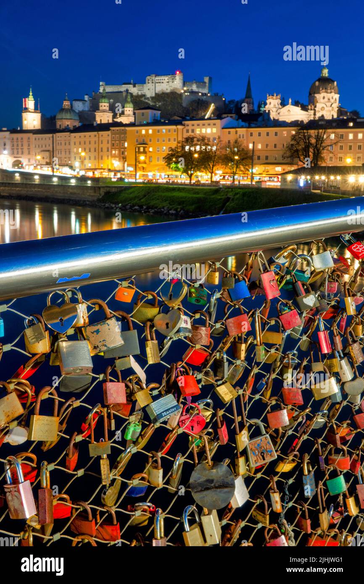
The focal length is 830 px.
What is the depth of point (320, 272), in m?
1.23
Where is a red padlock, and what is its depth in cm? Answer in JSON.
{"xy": [114, 389], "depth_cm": 118.9}
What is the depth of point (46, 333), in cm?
117.8
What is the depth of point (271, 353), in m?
1.23
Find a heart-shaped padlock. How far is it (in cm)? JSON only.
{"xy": [60, 314], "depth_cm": 117.6}
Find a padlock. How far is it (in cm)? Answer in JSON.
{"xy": [45, 497], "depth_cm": 118.4}
